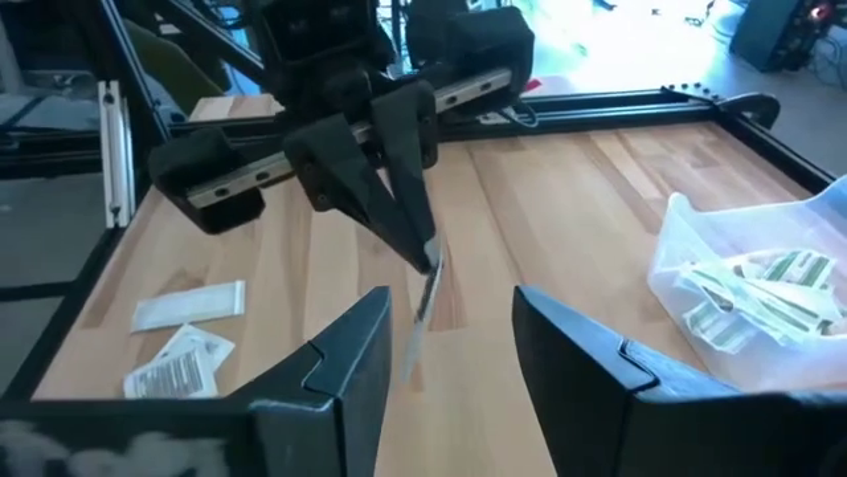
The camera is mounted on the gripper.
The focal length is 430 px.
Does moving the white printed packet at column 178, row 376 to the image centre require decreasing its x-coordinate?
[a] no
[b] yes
a
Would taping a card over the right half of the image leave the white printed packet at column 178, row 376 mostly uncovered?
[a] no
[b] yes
b
